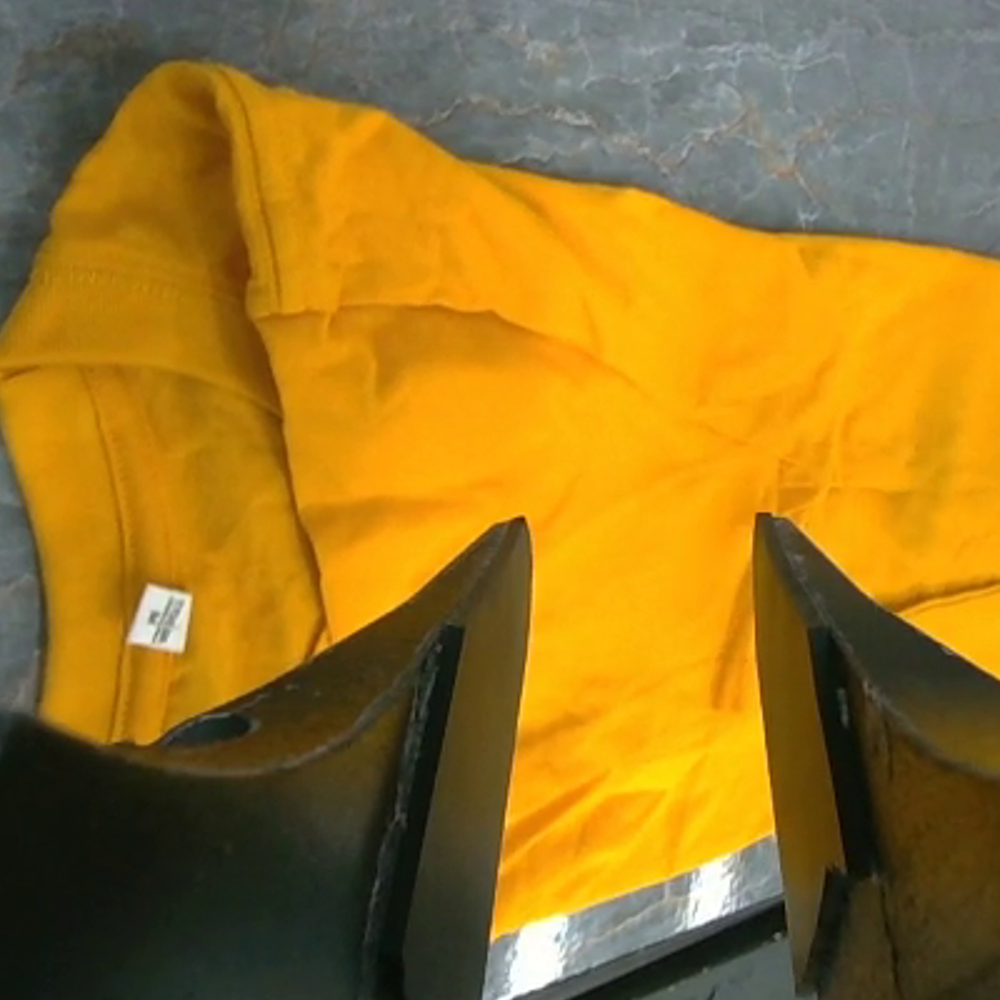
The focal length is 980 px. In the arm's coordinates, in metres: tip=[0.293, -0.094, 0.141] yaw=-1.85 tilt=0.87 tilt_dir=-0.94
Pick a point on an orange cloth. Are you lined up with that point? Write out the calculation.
Orange cloth: pixel (311, 348)
Spot straight below the gripper: (371, 407)
Gap right in the picture ≈ -0.015 m
Gap up in the picture ≈ 0.016 m
Picture right, in the arm's axes = (cos(yaw), sin(yaw)) = (cos(-1.85), sin(-1.85)) = (-0.276, -0.961)
Picture up, in the arm's axes = (-sin(yaw), cos(yaw)) = (0.961, -0.276)
Move = gap right × picture right + gap up × picture up = -0.015 × (-0.276, -0.961) + 0.016 × (0.961, -0.276) = (0.020, 0.010) m
Goal = tip + move = (0.293, -0.094) + (0.020, 0.010) = (0.313, -0.084) m
Distance to move = √(0.020² + 0.010²) = 0.022 m
Lined up (within 0.02 m)? 0.022 ≥ 0.02, so no
